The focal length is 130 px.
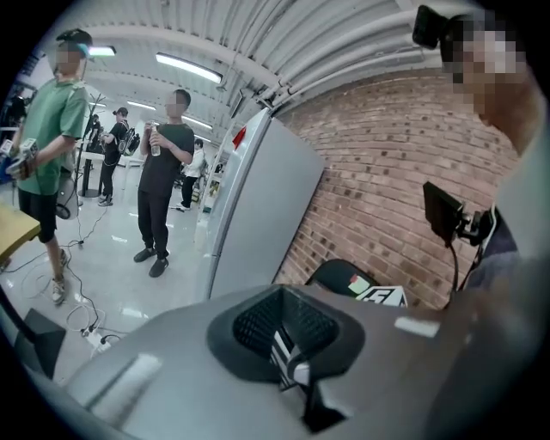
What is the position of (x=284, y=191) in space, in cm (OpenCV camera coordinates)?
(3.7, -17.6, 77.7)

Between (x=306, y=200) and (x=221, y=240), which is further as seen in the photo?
(x=306, y=200)

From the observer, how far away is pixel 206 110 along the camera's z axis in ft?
9.972

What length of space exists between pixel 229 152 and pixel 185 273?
1675 millimetres

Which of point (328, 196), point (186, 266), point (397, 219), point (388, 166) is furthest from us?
point (186, 266)

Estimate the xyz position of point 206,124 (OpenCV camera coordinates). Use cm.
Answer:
(-263.5, -355.6, 379.8)

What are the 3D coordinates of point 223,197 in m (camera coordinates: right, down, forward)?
(-0.321, -0.134, 0.719)

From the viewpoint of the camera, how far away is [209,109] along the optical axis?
2.965m

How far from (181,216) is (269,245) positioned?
2.424m

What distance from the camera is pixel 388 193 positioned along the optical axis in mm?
540

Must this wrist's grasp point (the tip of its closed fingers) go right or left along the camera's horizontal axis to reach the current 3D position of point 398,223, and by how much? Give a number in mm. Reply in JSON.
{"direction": "right", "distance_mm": 559}

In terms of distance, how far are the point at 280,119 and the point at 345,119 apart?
1567 millimetres

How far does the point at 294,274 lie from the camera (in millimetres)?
947

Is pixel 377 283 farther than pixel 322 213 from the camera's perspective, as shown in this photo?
No

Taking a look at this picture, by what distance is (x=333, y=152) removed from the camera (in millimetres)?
890

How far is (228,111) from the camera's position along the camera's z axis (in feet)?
9.206

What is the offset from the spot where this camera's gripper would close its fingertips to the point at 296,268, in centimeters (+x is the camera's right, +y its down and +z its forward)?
(13.0, 31.7, 83.9)

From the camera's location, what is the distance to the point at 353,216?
2.247 feet

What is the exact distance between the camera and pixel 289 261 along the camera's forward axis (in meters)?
1.030

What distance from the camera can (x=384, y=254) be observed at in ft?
1.664

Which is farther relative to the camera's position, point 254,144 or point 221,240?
point 221,240

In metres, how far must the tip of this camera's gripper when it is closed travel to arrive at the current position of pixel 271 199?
0.668

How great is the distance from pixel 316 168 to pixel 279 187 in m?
0.315

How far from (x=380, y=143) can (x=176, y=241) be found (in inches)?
95.30

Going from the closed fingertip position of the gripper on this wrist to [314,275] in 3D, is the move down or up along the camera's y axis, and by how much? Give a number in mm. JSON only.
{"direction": "down", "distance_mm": 293}

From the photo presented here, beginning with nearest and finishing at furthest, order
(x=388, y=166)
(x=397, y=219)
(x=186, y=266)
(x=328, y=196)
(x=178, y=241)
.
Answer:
1. (x=397, y=219)
2. (x=388, y=166)
3. (x=328, y=196)
4. (x=186, y=266)
5. (x=178, y=241)

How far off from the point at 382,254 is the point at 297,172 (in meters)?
0.655
